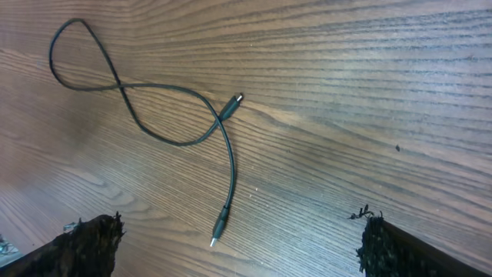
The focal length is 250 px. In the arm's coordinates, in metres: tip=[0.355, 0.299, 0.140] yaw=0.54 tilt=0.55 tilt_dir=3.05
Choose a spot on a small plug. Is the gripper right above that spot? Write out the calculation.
Small plug: at (221, 221)
Going straight down, the gripper lands at: (316, 159)
Offset right in the image ≈ -0.097 m
Offset up in the image ≈ -0.077 m
Image right, in the arm's axes = (cos(yaw), sin(yaw)) = (cos(0.54), sin(0.54)) = (0.858, 0.514)
Image up, in the arm's axes = (-sin(yaw), cos(yaw)) = (-0.514, 0.858)
Move = offset right × image right + offset up × image up = -0.097 × (0.858, 0.514) + (-0.077) × (-0.514, 0.858) = (-0.044, -0.116) m
Goal = tip + move = (0.355, 0.299) + (-0.044, -0.116) = (0.311, 0.183) m
Length of the move = √((-0.044)² + (-0.116)²) = 0.124 m
Lined up (within 0.02 m)? 0.124 ≥ 0.02, so no
